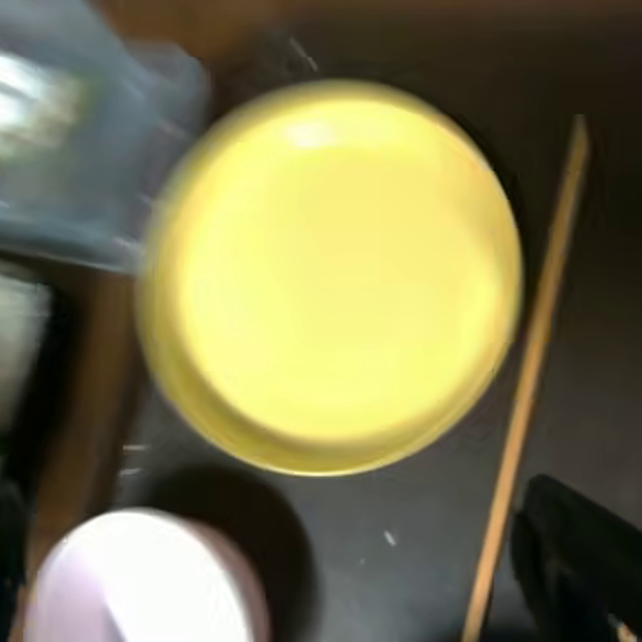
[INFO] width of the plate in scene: 188 mm
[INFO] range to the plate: 289 mm
